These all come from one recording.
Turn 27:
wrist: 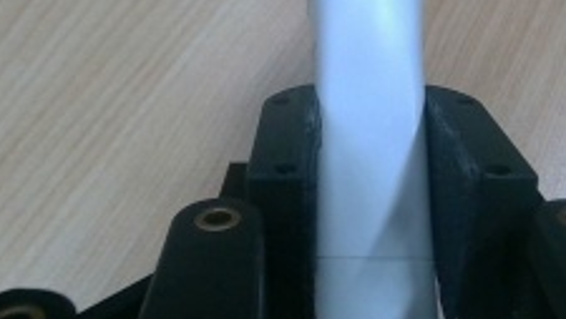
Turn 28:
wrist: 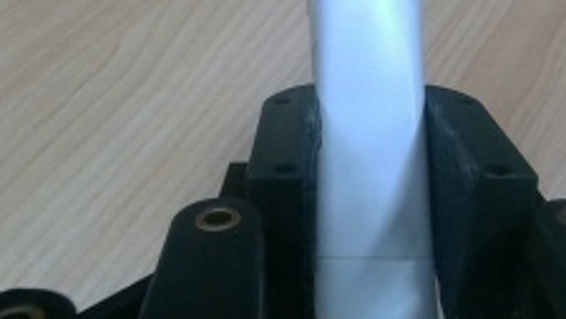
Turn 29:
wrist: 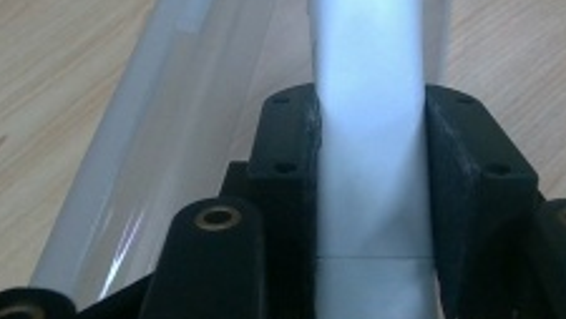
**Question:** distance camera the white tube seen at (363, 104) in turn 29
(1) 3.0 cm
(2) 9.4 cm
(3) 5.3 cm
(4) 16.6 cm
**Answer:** 2

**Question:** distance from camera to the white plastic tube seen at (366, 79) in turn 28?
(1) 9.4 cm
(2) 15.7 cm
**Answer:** 1

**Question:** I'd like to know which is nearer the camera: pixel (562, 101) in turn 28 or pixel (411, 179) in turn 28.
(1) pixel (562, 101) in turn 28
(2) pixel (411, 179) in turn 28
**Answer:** 2

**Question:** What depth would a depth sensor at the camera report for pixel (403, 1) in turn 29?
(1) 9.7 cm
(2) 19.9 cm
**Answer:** 1

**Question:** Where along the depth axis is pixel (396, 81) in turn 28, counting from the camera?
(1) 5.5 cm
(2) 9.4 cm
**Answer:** 2

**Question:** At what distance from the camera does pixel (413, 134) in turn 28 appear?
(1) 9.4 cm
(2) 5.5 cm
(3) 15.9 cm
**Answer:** 1

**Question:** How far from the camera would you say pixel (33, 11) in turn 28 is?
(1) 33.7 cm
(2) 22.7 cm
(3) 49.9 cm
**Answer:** 2

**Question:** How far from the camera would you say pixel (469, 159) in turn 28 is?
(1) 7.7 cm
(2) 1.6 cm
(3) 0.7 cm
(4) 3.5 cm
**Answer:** 1

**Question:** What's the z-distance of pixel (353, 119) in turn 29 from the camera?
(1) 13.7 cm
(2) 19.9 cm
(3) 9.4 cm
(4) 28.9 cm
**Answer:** 3

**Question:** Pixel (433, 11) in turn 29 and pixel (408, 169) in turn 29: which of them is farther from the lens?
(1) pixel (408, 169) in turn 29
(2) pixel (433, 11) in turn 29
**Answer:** 2

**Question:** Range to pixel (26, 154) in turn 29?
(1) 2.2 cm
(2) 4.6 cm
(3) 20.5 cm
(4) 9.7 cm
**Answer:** 3

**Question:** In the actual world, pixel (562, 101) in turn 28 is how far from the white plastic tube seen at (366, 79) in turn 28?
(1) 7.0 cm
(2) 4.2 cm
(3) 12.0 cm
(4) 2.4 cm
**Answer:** 3

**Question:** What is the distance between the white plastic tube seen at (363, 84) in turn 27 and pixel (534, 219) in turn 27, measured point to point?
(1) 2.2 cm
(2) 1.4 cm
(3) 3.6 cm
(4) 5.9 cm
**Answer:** 3

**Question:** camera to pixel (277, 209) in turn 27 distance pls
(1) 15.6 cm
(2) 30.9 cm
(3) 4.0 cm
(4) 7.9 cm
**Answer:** 4

